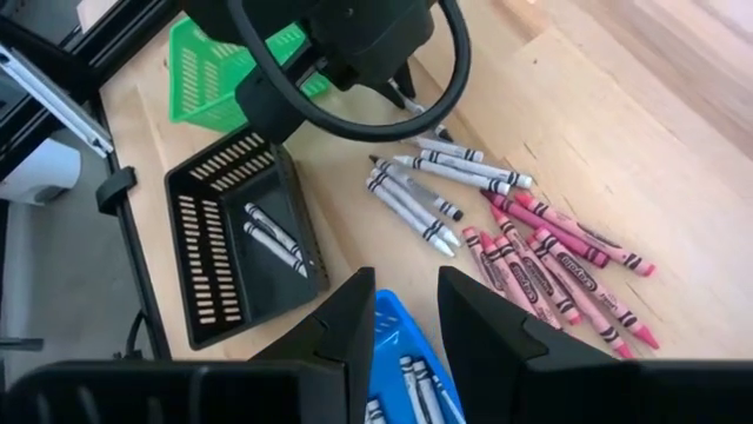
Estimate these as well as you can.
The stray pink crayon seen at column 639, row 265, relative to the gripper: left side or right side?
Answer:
Right.
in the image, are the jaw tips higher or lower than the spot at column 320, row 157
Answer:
Lower.
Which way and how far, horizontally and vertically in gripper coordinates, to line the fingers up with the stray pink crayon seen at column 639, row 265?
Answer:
Right by 14.8 cm, down by 5.1 cm.
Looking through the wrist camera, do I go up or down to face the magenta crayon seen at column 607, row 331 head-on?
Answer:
Down.
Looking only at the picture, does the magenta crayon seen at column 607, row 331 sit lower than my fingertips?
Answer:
Yes.
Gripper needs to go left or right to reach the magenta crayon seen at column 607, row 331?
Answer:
Right.
